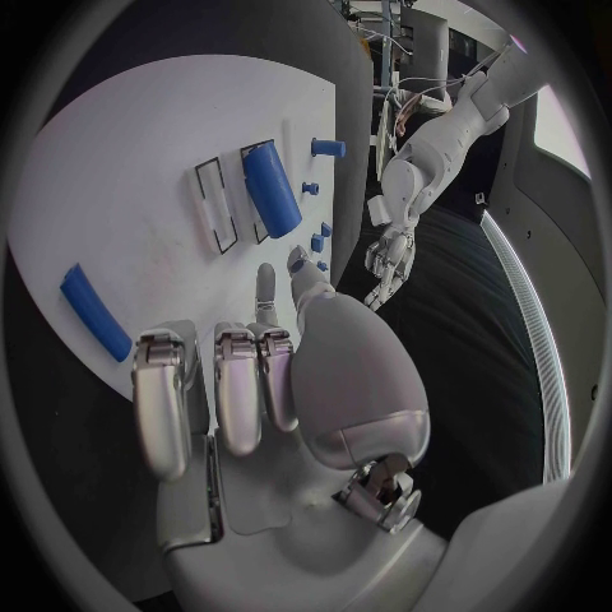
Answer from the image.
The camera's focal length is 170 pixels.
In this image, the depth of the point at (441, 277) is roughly 104.3 centimeters.
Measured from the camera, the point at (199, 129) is 7.9 centimeters away.
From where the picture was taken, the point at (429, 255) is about 116.5 centimeters away.
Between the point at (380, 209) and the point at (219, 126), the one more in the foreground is the point at (219, 126).
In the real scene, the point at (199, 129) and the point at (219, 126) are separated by 1.7 centimeters, point to point.
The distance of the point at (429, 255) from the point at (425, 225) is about 49.5 centimeters.
